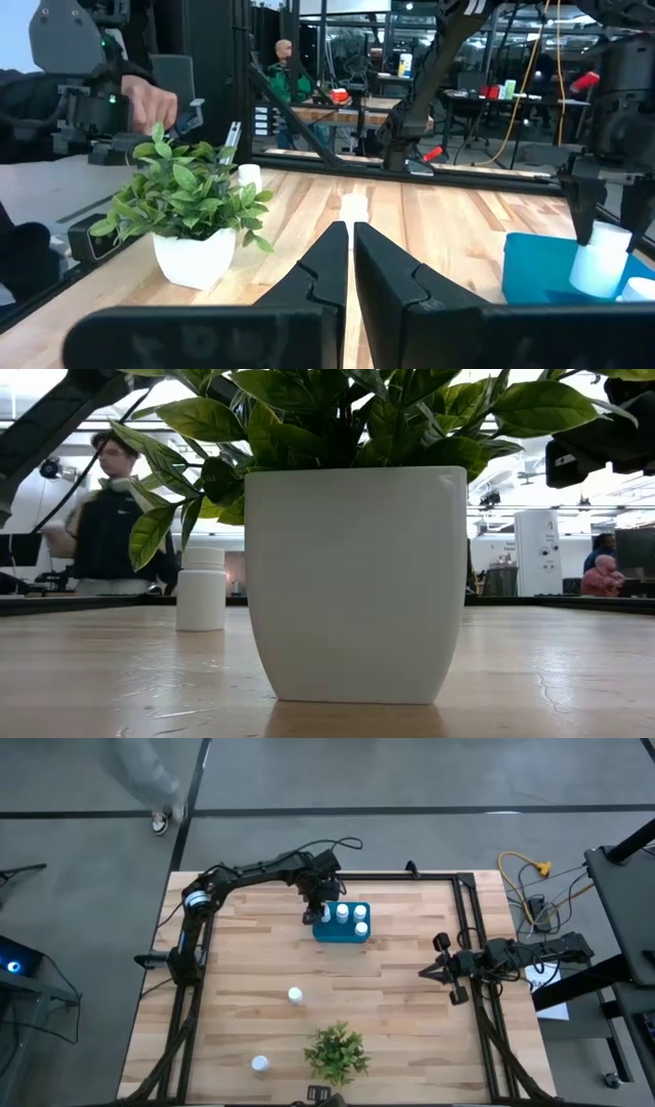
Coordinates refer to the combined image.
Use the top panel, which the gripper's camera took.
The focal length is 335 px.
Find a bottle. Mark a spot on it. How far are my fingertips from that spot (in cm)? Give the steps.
Where the fingertips would meet: pixel (358, 241), depth ≈ 10.9 cm
Bottle: pixel (601, 255), depth ≈ 33.6 cm
Forward = object depth − fingertip depth = 33.6 − 10.9 = 22.7 cm
Right of the fingertips ≈ 27.1 cm
Down from the fingertips ≈ 5.4 cm
Straight-line distance = √(forward² + right² + down²) = √(22.7² + 27.1² + 5.4²) = 35.8 cm
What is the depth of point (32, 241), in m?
0.41
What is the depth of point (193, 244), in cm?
33.7
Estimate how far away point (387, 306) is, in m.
0.07
